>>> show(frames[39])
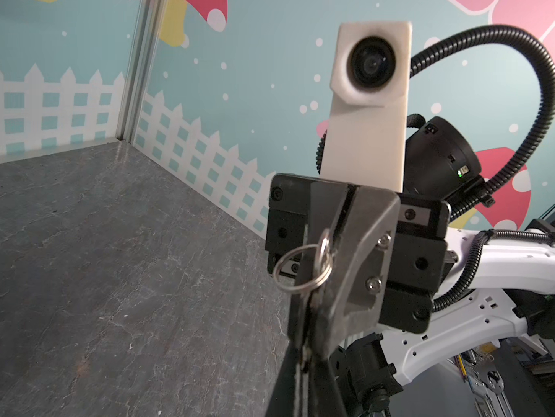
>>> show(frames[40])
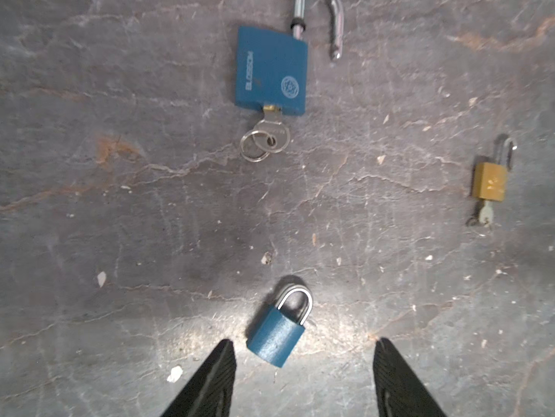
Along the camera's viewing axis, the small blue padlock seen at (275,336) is 14.2 cm out.
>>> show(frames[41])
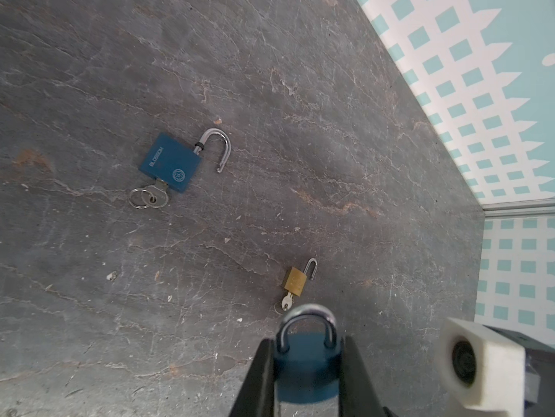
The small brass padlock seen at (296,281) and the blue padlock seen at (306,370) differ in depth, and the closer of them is the blue padlock.
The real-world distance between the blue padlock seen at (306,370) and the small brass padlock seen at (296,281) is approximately 21.9 cm.
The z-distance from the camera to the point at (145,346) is 21.9 cm.
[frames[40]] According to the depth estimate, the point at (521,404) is 20.1 cm from the camera.
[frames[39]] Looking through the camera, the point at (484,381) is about 67.6 cm away.
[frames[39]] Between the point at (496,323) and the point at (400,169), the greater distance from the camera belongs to the point at (496,323).
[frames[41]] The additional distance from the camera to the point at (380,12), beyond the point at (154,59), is 21.0 cm.
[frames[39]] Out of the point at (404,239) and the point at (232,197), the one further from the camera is the point at (232,197).
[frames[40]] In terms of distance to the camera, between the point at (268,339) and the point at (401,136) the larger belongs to the point at (401,136).
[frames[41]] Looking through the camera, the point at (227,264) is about 26.2 cm away.
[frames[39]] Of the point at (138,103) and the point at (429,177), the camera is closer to the point at (429,177).
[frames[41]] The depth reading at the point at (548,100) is 43.4 cm.
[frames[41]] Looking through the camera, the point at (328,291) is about 33.2 cm away.
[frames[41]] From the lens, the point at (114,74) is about 22.4 cm away.
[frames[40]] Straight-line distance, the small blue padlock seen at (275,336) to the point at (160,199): 9.1 cm.
